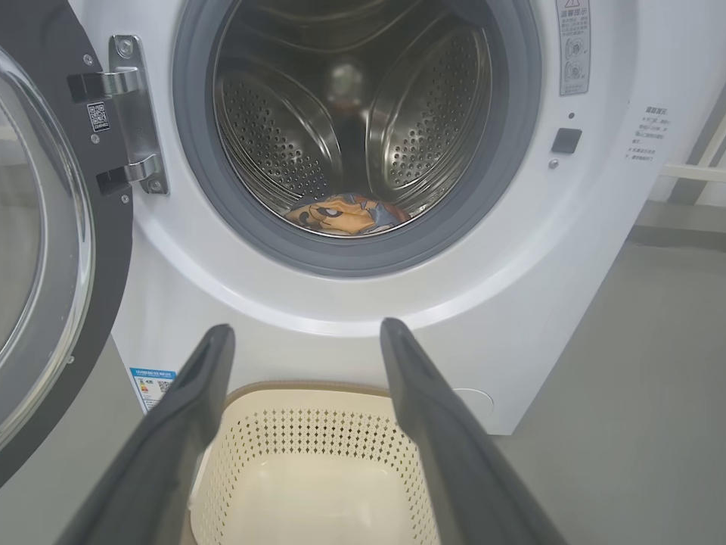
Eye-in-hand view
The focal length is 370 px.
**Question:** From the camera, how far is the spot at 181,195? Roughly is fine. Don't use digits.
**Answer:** Thirty-five centimetres

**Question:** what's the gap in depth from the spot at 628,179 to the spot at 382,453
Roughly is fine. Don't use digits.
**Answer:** Sixteen centimetres

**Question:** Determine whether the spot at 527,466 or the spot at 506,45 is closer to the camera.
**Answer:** The spot at 506,45

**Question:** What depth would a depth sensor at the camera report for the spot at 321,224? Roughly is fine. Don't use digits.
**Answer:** Forty-eight centimetres

